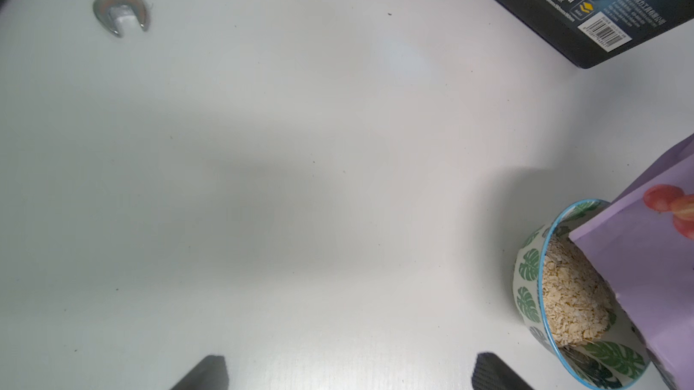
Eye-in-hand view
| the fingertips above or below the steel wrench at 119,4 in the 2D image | below |
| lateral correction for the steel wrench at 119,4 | left 14cm |
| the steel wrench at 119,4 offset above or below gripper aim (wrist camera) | up 11cm |
